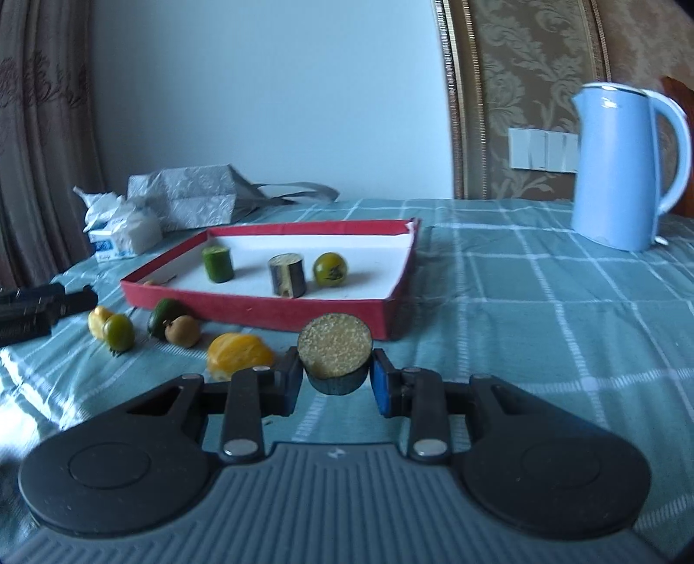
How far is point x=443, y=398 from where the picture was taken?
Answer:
7.6 centimetres
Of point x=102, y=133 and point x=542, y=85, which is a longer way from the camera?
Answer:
Point x=102, y=133
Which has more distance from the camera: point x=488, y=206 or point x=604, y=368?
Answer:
Point x=488, y=206
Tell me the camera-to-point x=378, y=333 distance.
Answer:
23.3 centimetres
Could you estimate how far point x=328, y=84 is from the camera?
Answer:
70.7 centimetres
